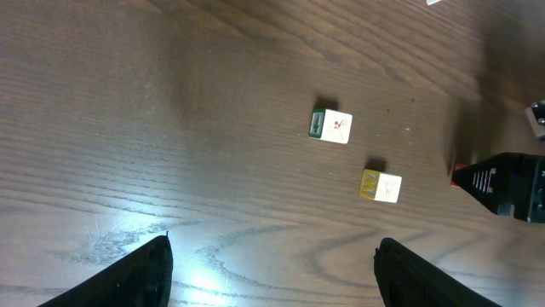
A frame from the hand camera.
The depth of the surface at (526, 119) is 40 cm.
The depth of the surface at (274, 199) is 29 cm.
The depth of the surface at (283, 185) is 29 cm.
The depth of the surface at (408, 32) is 32 cm.
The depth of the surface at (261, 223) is 29 cm.
